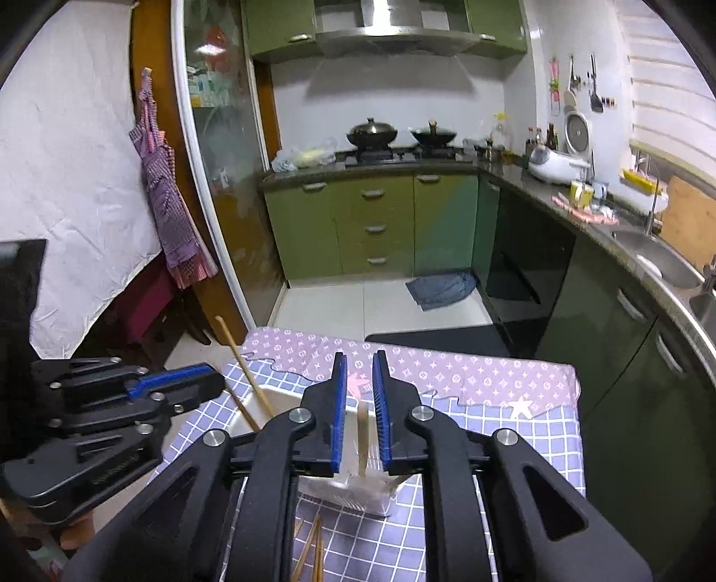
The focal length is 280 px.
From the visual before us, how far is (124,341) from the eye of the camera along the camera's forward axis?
39.17 inches

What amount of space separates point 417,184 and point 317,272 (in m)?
0.888

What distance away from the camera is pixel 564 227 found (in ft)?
2.340

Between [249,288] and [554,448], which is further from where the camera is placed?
[249,288]

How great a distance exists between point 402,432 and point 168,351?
1.942 metres

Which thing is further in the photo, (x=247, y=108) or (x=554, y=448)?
(x=247, y=108)

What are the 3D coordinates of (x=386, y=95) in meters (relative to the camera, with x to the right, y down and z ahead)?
(0.218, -1.418, 1.572)

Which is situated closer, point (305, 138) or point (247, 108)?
point (247, 108)

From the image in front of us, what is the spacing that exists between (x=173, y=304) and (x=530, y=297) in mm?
1804

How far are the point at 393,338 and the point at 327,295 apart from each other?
60.7cm

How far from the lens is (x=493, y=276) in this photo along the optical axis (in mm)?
1429

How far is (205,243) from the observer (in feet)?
3.645

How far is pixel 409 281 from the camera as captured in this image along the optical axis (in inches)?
74.16

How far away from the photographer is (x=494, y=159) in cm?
147.6

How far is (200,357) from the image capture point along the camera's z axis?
4.820ft

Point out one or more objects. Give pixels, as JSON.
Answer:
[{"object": "loose chopstick", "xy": [363, 433]}]

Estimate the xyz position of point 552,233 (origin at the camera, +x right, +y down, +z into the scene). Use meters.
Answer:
(0.715, -0.224, 0.797)

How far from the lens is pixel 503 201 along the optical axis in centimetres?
116.0
